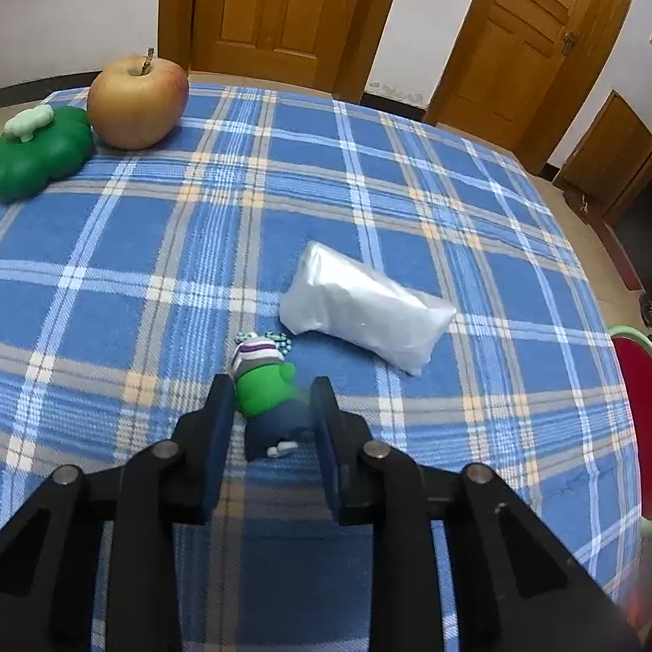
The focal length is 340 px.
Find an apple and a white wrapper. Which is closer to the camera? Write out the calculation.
Apple: pixel (136, 98), depth: about 16.6 cm
White wrapper: pixel (336, 295), depth: about 12.4 cm
Depths: 12.4 < 16.6
Answer: white wrapper
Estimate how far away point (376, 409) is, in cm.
13.1
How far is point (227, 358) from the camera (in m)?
0.135
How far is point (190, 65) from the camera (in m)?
1.482
